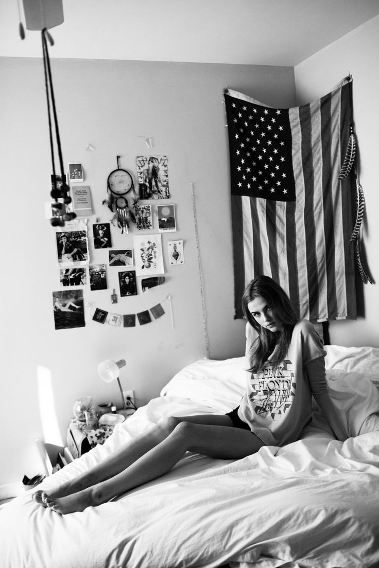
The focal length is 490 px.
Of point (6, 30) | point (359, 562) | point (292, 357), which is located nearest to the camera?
point (359, 562)

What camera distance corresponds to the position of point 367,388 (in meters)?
2.16

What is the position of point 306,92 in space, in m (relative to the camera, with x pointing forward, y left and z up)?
(3.36, -0.79, 1.30)

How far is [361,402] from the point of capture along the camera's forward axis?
2.05m

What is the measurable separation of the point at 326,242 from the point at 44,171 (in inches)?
70.5

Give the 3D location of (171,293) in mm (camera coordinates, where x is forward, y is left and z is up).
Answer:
(3150, 117, -61)

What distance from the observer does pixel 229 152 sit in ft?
10.7

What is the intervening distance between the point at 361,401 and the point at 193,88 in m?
2.19

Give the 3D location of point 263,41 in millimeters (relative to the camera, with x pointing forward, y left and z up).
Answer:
(2947, -442, 1449)

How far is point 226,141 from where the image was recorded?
3.27 metres

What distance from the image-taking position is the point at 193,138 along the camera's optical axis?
10.5 ft

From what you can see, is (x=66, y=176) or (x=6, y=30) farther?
(x=66, y=176)

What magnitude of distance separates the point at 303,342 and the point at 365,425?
0.41 m

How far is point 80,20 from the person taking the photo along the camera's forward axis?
2438 millimetres

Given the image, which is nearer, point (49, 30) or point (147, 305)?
point (49, 30)

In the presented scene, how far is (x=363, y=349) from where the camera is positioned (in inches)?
106

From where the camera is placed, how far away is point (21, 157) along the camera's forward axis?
9.31ft

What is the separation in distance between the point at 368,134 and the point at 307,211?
59cm

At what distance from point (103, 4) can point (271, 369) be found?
1840 mm

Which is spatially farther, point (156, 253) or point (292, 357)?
point (156, 253)

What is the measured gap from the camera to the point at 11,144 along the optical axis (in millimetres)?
2820

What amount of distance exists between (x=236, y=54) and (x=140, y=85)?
0.64 m

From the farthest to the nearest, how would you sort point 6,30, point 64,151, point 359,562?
point 64,151 > point 6,30 > point 359,562
